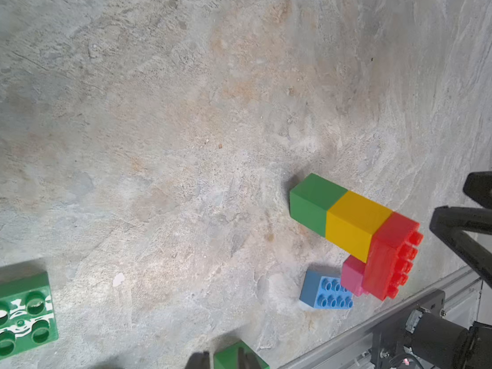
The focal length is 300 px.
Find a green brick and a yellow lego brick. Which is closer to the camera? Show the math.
Green brick: at (13, 306), depth ~ 15.4 cm
Yellow lego brick: at (356, 215), depth ~ 23.8 cm
Depths: 15.4 < 23.8
Answer: green brick
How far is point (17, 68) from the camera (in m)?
0.152
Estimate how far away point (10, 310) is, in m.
0.154
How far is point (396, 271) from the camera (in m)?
0.226
